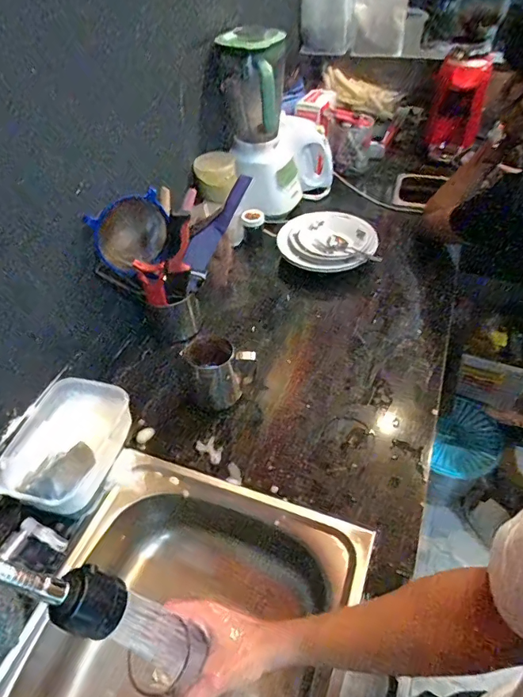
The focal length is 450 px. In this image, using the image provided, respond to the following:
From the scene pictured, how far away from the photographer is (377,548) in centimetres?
61.3

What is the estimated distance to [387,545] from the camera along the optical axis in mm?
614

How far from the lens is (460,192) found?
111.7cm

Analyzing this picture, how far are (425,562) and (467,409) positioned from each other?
1.752ft

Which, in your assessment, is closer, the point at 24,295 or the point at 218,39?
the point at 24,295

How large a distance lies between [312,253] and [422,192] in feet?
1.739

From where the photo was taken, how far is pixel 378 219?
130.6 cm

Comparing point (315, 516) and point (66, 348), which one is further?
point (66, 348)

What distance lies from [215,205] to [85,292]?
400 mm

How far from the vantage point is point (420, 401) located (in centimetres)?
76.8

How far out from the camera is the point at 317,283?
100.7cm

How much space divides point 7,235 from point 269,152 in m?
0.637

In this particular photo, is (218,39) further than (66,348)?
Yes

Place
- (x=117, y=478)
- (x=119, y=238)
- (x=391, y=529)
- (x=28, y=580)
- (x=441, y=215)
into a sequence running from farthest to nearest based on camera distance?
(x=441, y=215), (x=119, y=238), (x=117, y=478), (x=391, y=529), (x=28, y=580)

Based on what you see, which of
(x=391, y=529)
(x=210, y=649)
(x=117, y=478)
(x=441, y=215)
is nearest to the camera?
(x=210, y=649)

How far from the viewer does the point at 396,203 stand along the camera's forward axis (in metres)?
1.227

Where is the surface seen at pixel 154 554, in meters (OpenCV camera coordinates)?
(-0.173, 0.332, 0.724)

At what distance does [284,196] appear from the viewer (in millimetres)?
1131

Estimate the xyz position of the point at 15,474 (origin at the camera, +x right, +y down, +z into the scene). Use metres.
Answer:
(-0.361, 0.184, 0.660)

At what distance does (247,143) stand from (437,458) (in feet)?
3.360

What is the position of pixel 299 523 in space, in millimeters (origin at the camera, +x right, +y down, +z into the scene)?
(55, 249, 641)

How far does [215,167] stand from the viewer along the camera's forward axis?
990mm

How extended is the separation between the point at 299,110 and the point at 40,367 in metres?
0.928
